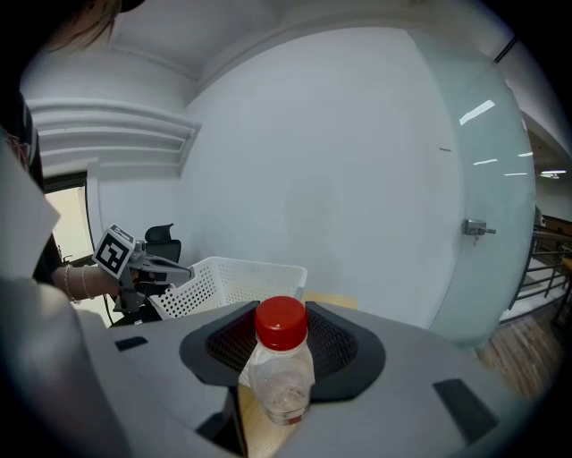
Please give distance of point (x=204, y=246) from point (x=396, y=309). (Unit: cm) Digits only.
180.3
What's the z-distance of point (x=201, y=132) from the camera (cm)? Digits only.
105.1
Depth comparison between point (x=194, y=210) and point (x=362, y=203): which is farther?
point (x=194, y=210)
